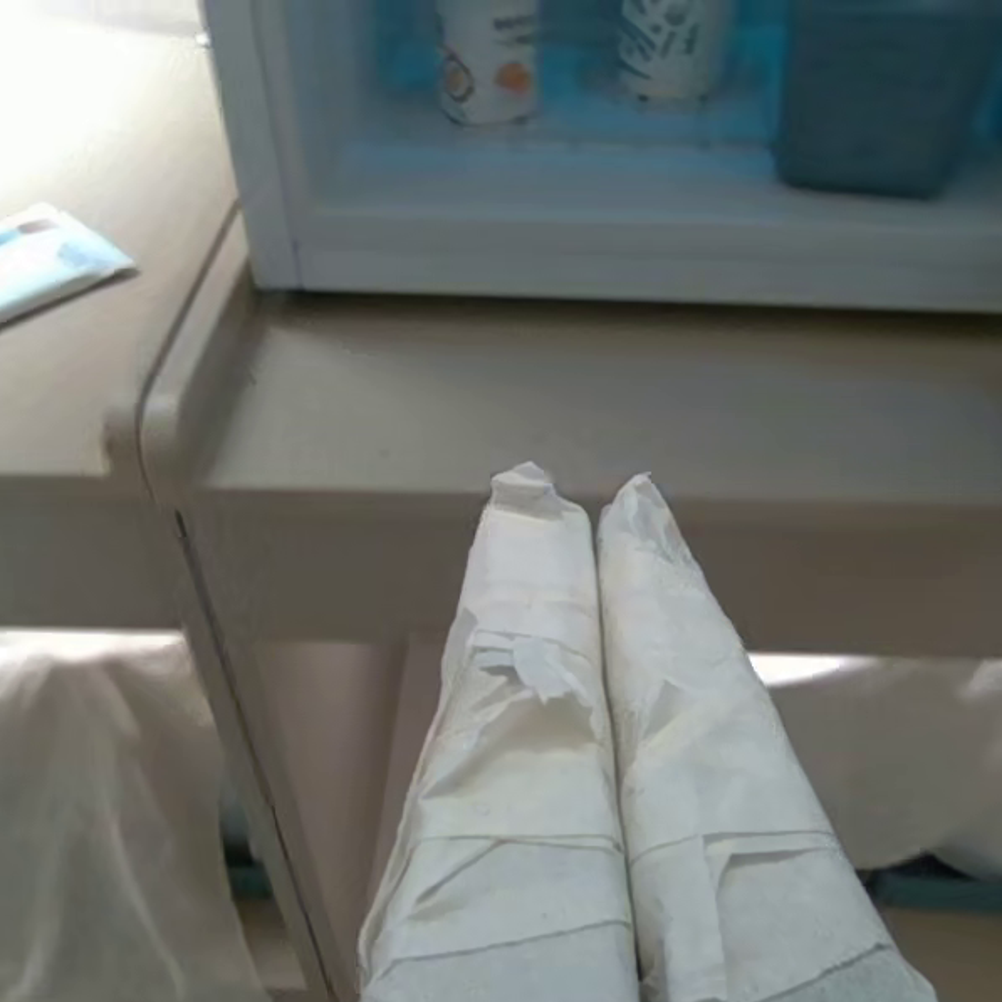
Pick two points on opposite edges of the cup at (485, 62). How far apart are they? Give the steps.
Physical size ≈ 4.3 cm
Opposite edges: (442, 62), (536, 62)
Apparent size = 536 − 442 = 94 px
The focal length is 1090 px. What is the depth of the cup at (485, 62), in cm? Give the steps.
Depth = focal length × physical size / apparent size = 1090 × 4.3 / 94 = 49.9 cm
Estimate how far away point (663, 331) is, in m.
0.490
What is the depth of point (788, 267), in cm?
47.0
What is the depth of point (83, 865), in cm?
78.6
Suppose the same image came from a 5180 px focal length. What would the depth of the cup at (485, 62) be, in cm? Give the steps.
Depth = focal length × physical size / apparent size = 5180 × 4.3 / 94 = 237.0 cm
